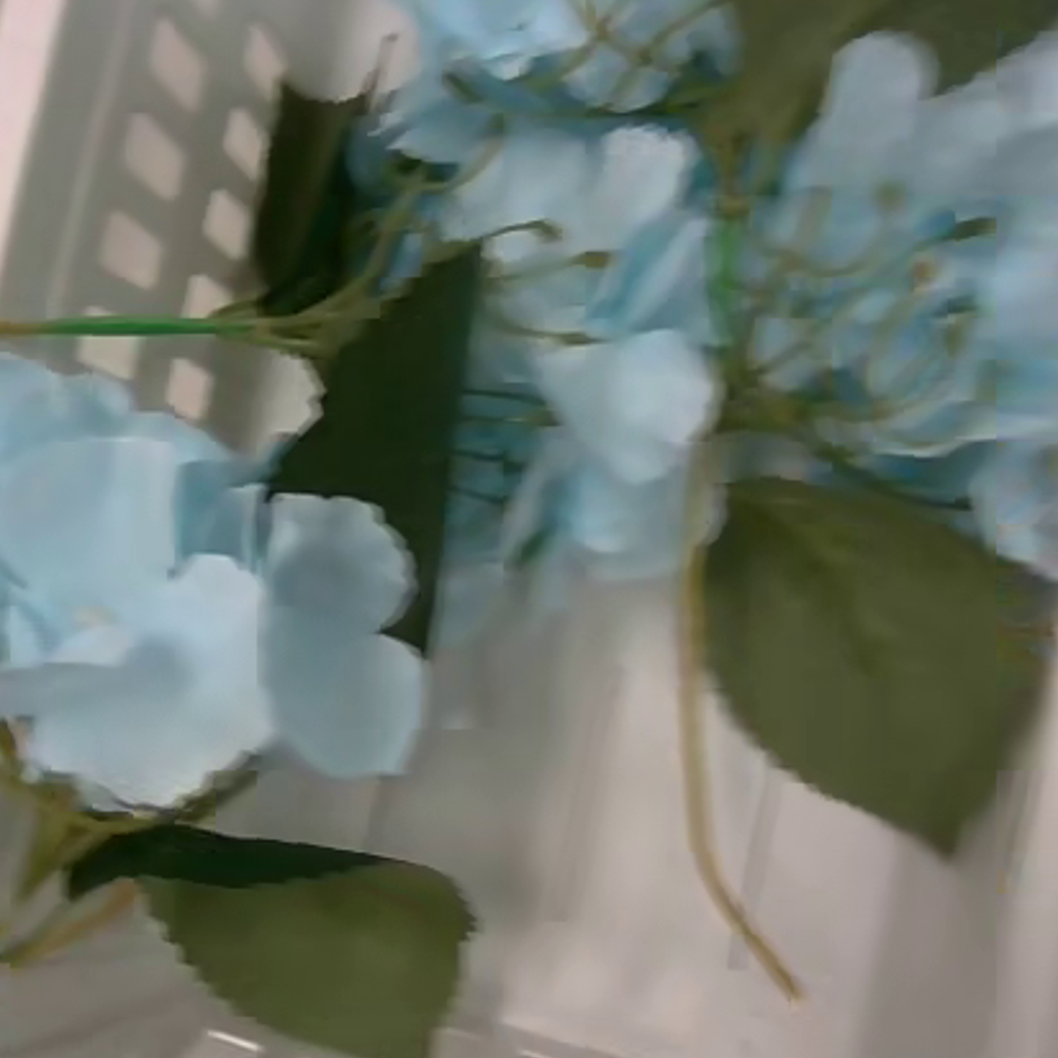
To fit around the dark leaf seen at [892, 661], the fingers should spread 0.09 m.
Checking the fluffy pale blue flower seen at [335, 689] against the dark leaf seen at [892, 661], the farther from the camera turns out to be the dark leaf.
